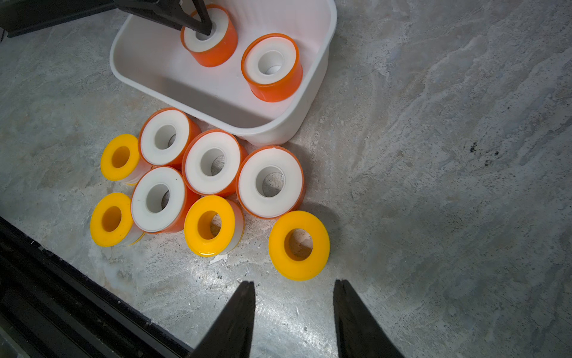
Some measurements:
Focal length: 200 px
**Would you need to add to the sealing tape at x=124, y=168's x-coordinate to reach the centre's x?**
yes

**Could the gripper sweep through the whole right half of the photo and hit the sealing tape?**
no

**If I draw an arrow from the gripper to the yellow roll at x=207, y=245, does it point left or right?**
left

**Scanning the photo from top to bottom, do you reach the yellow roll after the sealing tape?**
yes

